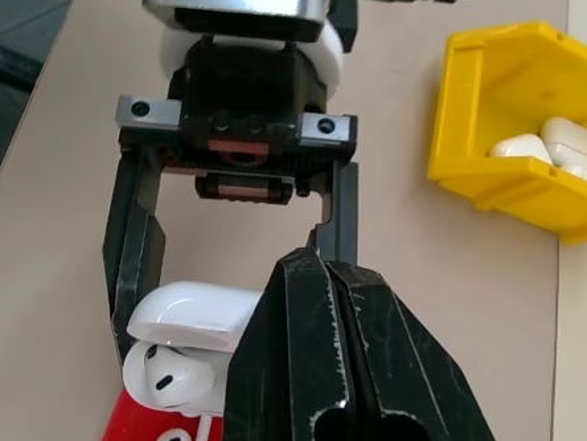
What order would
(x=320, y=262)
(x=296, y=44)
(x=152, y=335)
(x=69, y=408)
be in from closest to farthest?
1. (x=320, y=262)
2. (x=152, y=335)
3. (x=296, y=44)
4. (x=69, y=408)

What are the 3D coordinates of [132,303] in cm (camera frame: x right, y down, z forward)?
(-4.4, 2.3, 14.0)

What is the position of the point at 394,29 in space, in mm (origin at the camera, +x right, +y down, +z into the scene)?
(75, -143, 395)

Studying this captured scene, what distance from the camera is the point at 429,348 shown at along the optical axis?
0.067 metres

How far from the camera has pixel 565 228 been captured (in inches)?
15.47

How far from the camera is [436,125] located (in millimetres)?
356

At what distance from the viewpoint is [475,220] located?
0.379 metres

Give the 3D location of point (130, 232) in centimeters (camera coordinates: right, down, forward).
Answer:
(-4.7, 0.3, 15.0)

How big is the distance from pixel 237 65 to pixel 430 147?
0.832 ft

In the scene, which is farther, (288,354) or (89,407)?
(89,407)

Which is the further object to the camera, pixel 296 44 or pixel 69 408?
pixel 69 408

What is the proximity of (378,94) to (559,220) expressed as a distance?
16.1cm

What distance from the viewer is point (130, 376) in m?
0.129

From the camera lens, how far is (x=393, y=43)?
1.284 feet

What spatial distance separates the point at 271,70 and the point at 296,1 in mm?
47

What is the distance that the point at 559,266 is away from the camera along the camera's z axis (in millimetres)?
401

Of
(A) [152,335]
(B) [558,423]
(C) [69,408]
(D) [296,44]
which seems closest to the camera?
(A) [152,335]

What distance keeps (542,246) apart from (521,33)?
0.157m

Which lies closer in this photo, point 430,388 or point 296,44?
point 430,388

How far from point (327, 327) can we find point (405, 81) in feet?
1.143

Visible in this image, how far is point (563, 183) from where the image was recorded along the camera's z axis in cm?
32.4

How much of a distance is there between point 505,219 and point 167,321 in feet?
1.075

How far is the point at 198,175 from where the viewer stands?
0.181 meters
